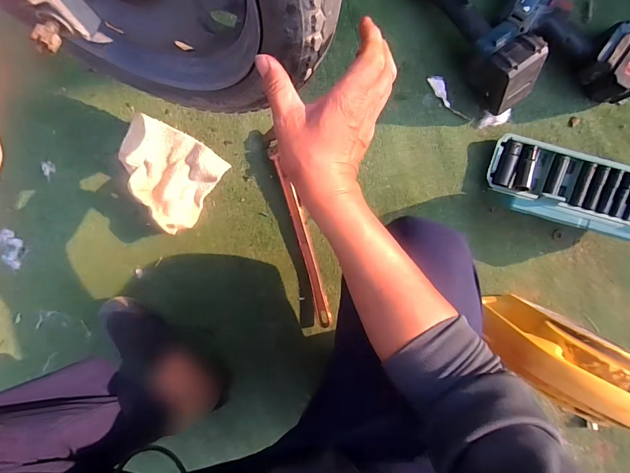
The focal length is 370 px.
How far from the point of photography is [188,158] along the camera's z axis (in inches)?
26.08

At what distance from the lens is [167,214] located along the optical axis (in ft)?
2.150

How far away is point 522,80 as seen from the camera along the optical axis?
0.574m

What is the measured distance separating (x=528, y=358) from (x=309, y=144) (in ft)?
1.359

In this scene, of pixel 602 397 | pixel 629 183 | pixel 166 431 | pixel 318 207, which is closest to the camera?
pixel 318 207

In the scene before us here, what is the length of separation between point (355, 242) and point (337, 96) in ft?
0.429

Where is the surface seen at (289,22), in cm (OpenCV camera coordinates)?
(-2.1, -18.2, 31.3)

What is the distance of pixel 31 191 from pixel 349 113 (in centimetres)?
66.6

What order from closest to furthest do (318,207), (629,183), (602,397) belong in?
(318,207) → (602,397) → (629,183)

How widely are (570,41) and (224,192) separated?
64.1 cm

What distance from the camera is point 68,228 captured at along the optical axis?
27.42 inches

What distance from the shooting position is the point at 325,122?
0.320 meters

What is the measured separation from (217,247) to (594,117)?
736mm

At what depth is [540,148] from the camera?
2.136ft

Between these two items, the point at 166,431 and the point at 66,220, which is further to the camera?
the point at 66,220

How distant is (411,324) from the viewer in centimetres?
33.1

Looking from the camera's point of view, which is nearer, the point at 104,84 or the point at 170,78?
the point at 170,78

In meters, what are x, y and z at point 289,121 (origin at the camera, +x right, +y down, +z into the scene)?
(-0.022, -0.103, 0.329)

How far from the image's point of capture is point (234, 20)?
14.83 inches

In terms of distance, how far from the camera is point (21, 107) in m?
0.668

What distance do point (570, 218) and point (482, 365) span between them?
36.9 cm

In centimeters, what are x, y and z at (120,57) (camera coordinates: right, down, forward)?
(-25.3, -23.2, 48.1)

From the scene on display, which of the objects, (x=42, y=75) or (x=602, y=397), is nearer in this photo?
(x=602, y=397)
